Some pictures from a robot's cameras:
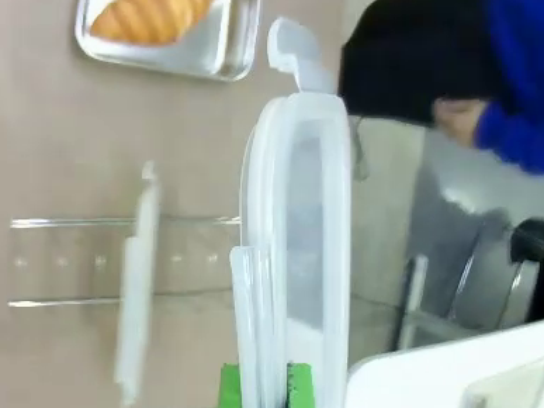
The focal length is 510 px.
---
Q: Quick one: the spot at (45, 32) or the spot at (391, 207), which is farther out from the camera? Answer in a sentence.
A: The spot at (391, 207), it's more distant.
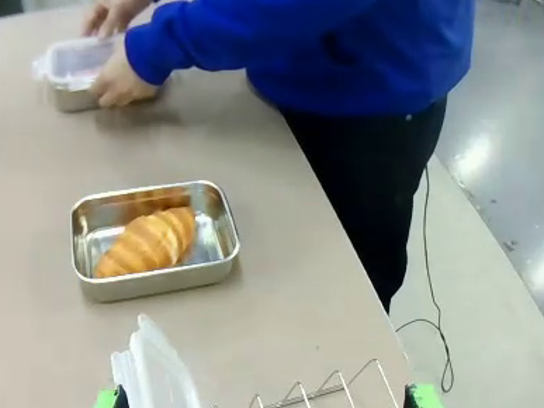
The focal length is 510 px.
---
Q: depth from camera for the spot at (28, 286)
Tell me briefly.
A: Close to 0.546 metres.
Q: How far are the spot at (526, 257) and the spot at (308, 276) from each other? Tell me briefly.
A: 1.631 metres
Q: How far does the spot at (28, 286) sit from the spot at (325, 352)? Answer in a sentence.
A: It comes to 0.352 metres.
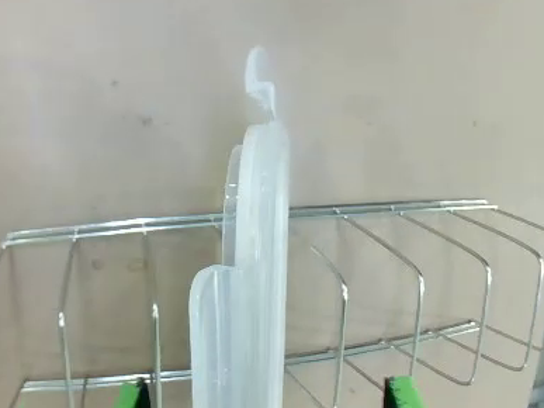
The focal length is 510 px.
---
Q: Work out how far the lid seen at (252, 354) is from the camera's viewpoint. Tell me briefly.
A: Close to 0.122 metres.
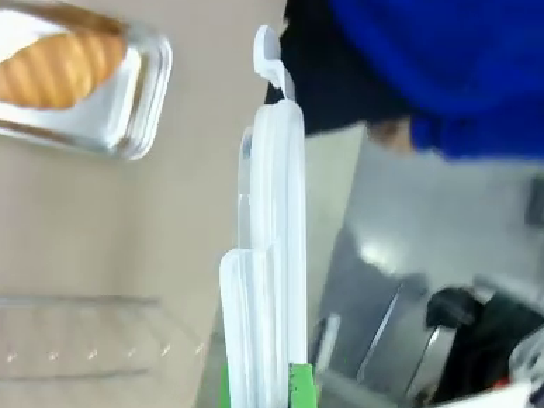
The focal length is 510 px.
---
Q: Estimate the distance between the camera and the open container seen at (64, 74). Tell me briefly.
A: About 0.417 metres from the camera.
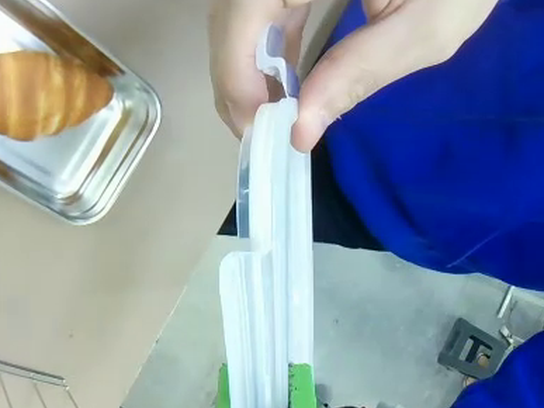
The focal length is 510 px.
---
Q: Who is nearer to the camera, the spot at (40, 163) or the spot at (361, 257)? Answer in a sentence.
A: The nearer one is the spot at (40, 163).
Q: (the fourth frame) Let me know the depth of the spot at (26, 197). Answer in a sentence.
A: The depth is 0.450 metres.
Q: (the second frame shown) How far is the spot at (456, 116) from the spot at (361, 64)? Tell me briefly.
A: Roughly 1.994 metres in a straight line.
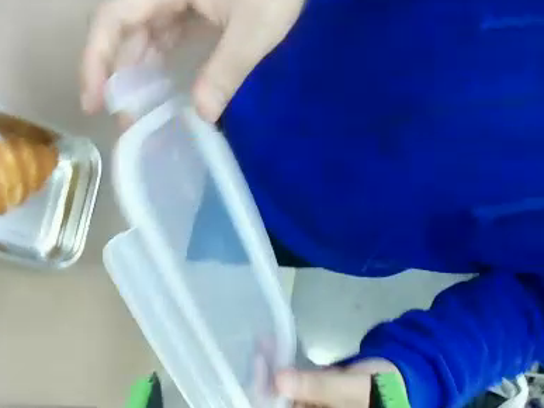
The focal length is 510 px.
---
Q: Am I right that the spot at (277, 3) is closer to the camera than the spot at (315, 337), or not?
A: Yes.
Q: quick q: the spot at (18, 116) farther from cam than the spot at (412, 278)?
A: No.
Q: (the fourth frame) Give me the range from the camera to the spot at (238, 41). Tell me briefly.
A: About 0.569 metres.
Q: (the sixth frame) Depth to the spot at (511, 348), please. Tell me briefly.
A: Depth: 0.403 metres.
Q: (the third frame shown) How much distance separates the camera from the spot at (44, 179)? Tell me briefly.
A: Approximately 0.247 metres.
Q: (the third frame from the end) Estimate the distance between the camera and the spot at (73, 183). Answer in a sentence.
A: I'd say 0.478 metres.
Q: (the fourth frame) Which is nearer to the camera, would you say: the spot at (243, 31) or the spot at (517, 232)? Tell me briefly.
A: The spot at (243, 31).
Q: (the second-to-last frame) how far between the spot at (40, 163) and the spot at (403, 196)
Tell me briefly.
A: Close to 0.344 metres.
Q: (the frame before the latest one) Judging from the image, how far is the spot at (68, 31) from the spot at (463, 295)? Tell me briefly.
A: Estimated: 3.225 metres.
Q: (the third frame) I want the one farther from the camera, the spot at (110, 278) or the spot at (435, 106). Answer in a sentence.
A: The spot at (435, 106) is more distant.
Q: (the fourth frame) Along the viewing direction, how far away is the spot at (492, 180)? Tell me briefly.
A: Approximately 2.728 metres.
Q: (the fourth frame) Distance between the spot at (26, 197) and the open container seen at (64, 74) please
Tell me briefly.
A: Just about 0.126 metres.
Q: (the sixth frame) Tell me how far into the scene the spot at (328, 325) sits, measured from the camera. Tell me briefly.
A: Looks like 2.172 metres.
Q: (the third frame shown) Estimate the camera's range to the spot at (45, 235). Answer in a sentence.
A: The depth is 0.250 metres.
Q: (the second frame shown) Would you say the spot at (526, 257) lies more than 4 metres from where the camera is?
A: No.
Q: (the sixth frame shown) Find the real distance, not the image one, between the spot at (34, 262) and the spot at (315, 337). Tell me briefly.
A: Just about 1.785 metres.
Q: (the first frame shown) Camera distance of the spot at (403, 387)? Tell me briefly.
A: Roughly 0.816 metres.
